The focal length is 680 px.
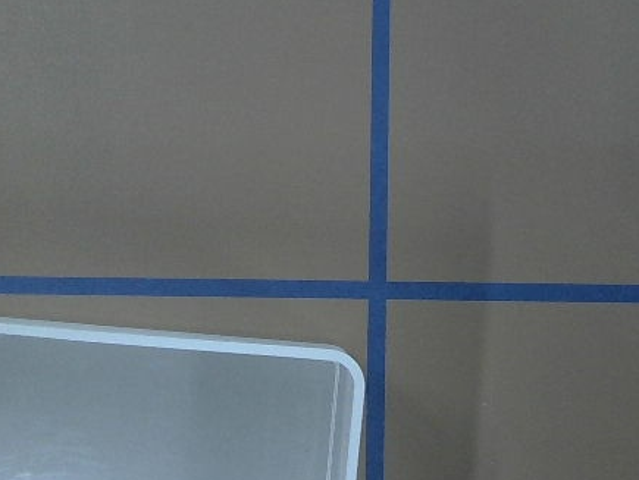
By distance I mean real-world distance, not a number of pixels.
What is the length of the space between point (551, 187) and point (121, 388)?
26.4 centimetres

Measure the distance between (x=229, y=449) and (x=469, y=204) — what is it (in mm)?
189

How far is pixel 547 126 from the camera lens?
37.6 centimetres

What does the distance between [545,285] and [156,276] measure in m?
0.217

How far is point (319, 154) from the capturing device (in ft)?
1.265

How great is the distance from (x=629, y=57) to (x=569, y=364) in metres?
0.175

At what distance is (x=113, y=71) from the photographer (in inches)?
15.66

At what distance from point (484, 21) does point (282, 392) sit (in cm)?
23.7

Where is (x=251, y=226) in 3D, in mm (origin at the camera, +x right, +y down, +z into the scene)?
(-38, -7, 387)

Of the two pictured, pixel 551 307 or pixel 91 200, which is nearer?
pixel 551 307

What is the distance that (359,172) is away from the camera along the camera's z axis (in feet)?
1.257

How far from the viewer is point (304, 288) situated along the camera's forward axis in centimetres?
38.3

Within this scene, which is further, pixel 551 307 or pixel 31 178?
pixel 31 178

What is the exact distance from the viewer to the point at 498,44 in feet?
1.248

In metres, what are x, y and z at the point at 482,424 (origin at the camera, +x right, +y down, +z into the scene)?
(0.089, 0.101, 0.371)

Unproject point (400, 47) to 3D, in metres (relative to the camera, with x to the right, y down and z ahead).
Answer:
(0.046, -0.109, 0.385)

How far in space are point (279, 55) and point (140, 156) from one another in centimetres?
9.8

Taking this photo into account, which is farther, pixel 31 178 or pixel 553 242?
pixel 31 178

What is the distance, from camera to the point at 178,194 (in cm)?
39.1

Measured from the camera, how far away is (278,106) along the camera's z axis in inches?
15.31

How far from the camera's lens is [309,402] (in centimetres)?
37.8
